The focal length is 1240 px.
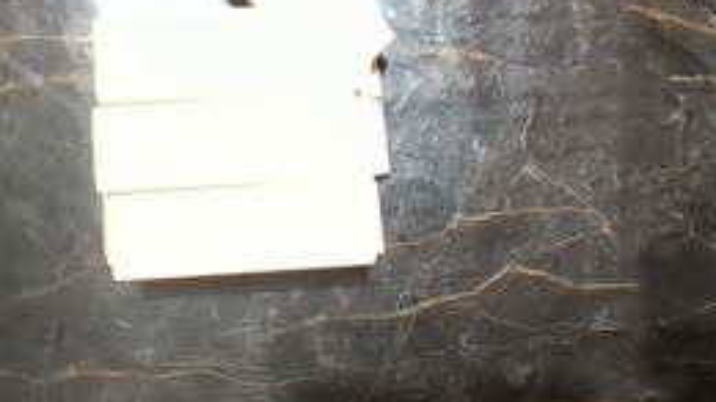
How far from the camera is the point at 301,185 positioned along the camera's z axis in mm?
354

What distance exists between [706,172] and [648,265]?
3.7 cm

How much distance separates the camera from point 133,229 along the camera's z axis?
35.0cm

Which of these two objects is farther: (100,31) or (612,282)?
(612,282)

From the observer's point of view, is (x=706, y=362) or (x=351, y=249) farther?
(x=706, y=362)

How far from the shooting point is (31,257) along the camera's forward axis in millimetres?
419

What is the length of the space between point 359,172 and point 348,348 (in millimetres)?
91

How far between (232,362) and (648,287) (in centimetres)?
14.3

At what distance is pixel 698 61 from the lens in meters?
0.43

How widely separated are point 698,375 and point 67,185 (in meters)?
0.22

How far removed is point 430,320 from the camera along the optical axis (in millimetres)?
427

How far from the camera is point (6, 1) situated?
1.363 feet

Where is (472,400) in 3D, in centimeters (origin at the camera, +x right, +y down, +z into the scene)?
(3.9, 6.8, 42.8)

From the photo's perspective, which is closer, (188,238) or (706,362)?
(188,238)

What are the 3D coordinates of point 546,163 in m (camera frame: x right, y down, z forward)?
(0.064, -0.013, 0.427)

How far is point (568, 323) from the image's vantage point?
1.409ft

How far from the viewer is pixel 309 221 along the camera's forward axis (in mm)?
354

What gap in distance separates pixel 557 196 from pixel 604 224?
18 millimetres

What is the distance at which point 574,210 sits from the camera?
0.43 m

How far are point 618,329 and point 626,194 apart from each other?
4.6cm

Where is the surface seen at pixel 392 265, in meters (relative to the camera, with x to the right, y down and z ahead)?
(0.012, 0.022, 0.426)
